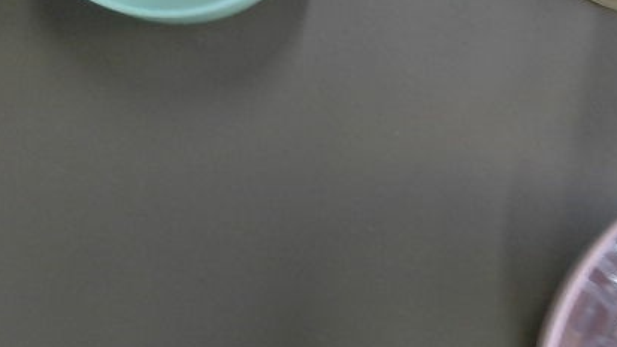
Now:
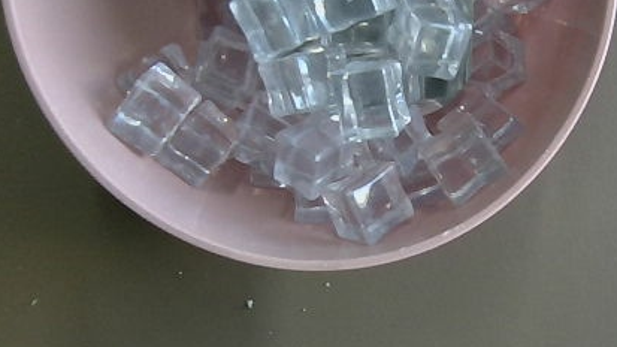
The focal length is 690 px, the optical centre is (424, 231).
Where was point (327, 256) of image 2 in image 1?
out of view
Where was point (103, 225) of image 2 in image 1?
out of view
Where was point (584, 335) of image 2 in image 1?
out of view
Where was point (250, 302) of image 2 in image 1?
out of view
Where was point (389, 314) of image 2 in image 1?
out of view
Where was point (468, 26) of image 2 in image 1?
out of view
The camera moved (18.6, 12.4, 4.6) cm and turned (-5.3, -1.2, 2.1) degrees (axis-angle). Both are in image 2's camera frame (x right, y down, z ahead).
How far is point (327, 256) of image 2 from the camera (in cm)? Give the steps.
In image 1: out of view, so can't triangulate
Depth by eye ≈ 23.7 cm
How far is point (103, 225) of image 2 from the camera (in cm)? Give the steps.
In image 1: out of view, so can't triangulate
Depth by eye ≈ 32.1 cm
